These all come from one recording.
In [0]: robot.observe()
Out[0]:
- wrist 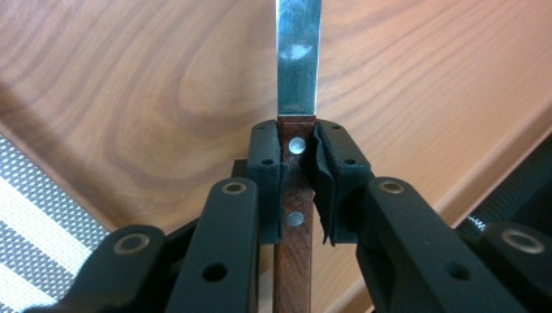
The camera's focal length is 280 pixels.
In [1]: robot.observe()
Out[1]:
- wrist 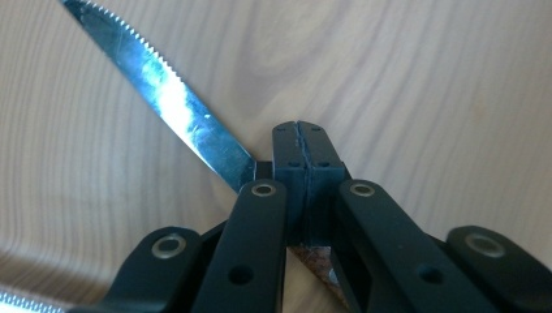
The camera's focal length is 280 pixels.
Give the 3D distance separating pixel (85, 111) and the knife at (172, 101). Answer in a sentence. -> The distance of pixel (85, 111) from the knife at (172, 101) is about 3.4 centimeters.
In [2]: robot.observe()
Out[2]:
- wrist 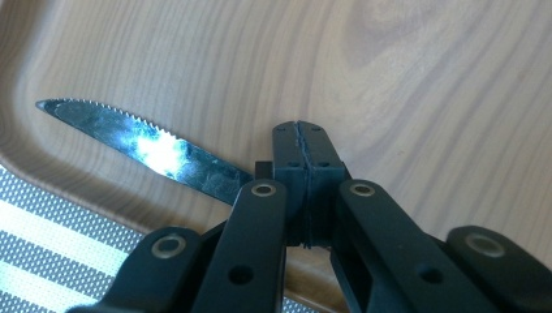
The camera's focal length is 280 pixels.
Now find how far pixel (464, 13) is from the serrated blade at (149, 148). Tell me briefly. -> The serrated blade at (149, 148) and pixel (464, 13) are 13.3 centimeters apart.
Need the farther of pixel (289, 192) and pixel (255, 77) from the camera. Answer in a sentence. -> In this photo, of pixel (289, 192) and pixel (255, 77), the more distant one is pixel (255, 77).
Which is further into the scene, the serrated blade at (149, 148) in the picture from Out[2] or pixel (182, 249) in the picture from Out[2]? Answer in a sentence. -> Of the serrated blade at (149, 148) in the picture from Out[2] and pixel (182, 249) in the picture from Out[2], the more remote from the camera is the serrated blade at (149, 148) in the picture from Out[2].
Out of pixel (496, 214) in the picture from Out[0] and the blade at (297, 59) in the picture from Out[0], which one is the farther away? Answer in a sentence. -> Comparing the blade at (297, 59) in the picture from Out[0] and pixel (496, 214) in the picture from Out[0], the more distant object is pixel (496, 214) in the picture from Out[0].
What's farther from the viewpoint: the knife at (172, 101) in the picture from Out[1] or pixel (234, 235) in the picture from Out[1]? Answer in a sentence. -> Of the knife at (172, 101) in the picture from Out[1] and pixel (234, 235) in the picture from Out[1], the more distant from the viewpoint is the knife at (172, 101) in the picture from Out[1].
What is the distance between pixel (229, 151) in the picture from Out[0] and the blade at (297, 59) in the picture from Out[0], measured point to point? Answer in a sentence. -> The 3D distance between pixel (229, 151) in the picture from Out[0] and the blade at (297, 59) in the picture from Out[0] comes to 5.2 centimeters.
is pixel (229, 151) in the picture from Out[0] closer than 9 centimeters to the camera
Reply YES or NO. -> NO
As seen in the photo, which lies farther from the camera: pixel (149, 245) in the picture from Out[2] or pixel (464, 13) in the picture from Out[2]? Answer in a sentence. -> Of the pair pixel (149, 245) in the picture from Out[2] and pixel (464, 13) in the picture from Out[2], the one farther out is pixel (464, 13) in the picture from Out[2].
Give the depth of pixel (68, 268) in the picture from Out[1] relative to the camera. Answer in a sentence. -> The range from the camera to pixel (68, 268) in the picture from Out[1] is 11.2 centimeters.
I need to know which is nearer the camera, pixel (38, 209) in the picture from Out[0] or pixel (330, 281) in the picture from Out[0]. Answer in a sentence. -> Between pixel (38, 209) in the picture from Out[0] and pixel (330, 281) in the picture from Out[0], the lens is nearest to pixel (38, 209) in the picture from Out[0].
